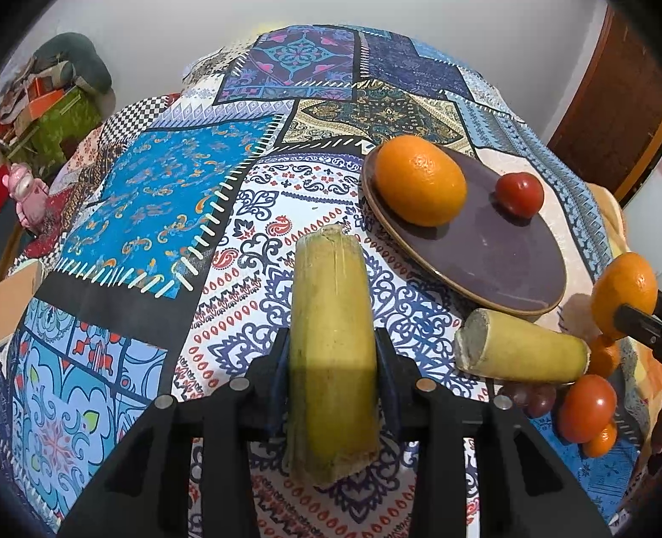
What distance is the spot at pixel (337, 402) from the camera at? Reply in plain English.
Answer: The depth of the spot at pixel (337, 402) is 82 mm.
What distance is the spot at pixel (313, 389) from the camera at? Reply in plain English.
Answer: The depth of the spot at pixel (313, 389) is 84 mm.
What distance is the spot at pixel (301, 221) from the camera at? Reply in plain English.
Answer: The depth of the spot at pixel (301, 221) is 166 mm.
What distance is the spot at pixel (351, 172) from the camera at? Reply in plain English.
Answer: The depth of the spot at pixel (351, 172) is 192 mm.
What distance is the spot at pixel (392, 209) from the camera at? Reply in plain English.
Answer: The depth of the spot at pixel (392, 209) is 159 mm.
What distance is the spot at pixel (447, 105) from the camera at? Reply in plain English.
Answer: The depth of the spot at pixel (447, 105) is 308 mm.
Depth of the spot at pixel (539, 265) from the viewer? Reply in plain English.
Answer: The distance from the camera to the spot at pixel (539, 265) is 168 mm.
